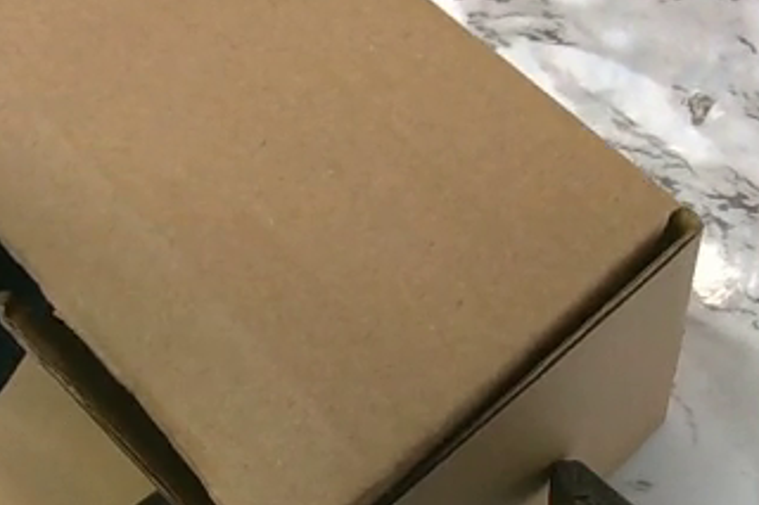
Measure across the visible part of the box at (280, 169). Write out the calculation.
Real span ≈ 6.5 cm
Edges: (67, 382), (440, 10)
Span in the image = √((440 - 67)² + (382 - 10)²) = 527 px
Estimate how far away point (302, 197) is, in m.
0.107
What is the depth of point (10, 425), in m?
0.260
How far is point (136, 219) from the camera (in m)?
0.109
